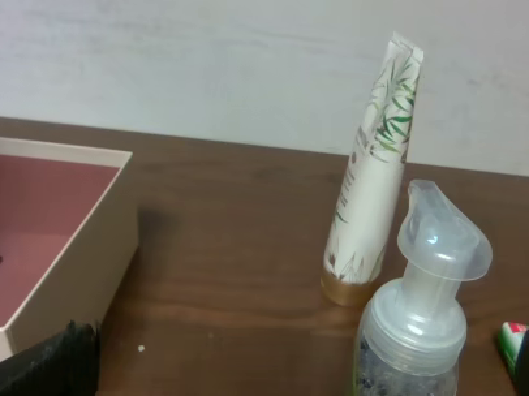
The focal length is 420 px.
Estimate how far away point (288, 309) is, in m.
0.342
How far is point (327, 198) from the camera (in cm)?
50.9
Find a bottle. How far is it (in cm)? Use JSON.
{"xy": [412, 325], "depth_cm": 16.6}
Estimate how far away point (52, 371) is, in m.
0.078
